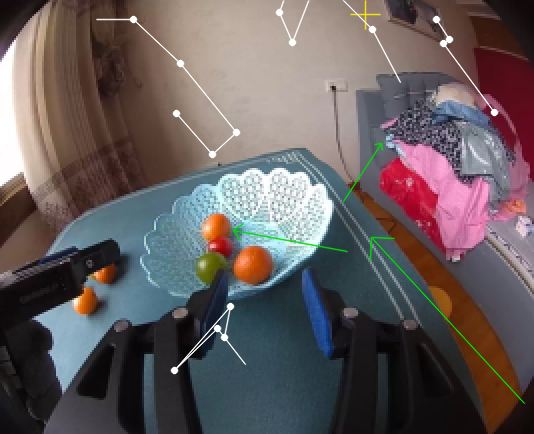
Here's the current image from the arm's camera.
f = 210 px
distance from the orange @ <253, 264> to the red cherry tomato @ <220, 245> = 6.2cm
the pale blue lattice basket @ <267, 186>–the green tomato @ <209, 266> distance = 15.0cm
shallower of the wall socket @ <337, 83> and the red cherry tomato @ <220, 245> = The red cherry tomato
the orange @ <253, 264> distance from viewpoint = 18.4cm
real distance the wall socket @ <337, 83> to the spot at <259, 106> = 63.6cm
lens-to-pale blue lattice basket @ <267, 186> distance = 29.9cm
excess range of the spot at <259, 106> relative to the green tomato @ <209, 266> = 109.4cm
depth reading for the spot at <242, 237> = 26.7cm
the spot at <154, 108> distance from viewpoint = 113.8cm
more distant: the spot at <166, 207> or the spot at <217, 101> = The spot at <217, 101>
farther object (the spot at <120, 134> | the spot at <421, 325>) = The spot at <120, 134>
